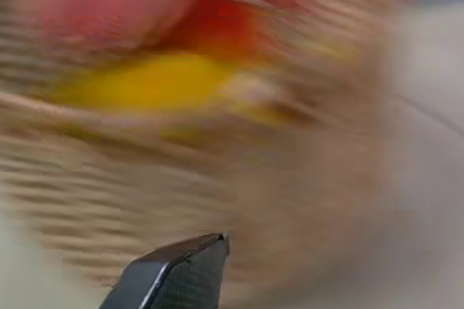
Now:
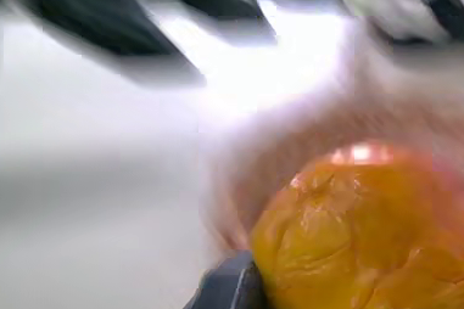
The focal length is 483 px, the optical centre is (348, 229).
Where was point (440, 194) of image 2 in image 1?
moved
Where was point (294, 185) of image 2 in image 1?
moved
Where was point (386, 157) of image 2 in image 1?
moved
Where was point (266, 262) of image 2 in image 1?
moved
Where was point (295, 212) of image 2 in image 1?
moved
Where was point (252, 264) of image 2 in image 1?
on the gripper
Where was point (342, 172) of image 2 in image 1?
moved
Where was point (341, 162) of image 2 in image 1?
moved
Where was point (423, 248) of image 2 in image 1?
out of view
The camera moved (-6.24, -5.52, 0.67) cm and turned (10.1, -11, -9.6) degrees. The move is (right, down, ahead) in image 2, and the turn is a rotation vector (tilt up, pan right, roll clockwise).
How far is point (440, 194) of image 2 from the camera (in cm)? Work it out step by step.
Match in image 1: it moved, so can't triangulate
Depth ~ 8.5 cm
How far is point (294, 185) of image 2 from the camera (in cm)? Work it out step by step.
Match in image 1: it moved, so can't triangulate
Depth ~ 9.0 cm
